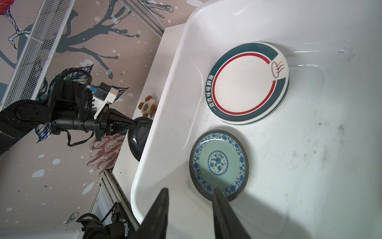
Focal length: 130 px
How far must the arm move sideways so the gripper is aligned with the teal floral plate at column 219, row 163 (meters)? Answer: right by 0.073 metres
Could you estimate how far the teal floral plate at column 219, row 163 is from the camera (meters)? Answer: 0.326 metres
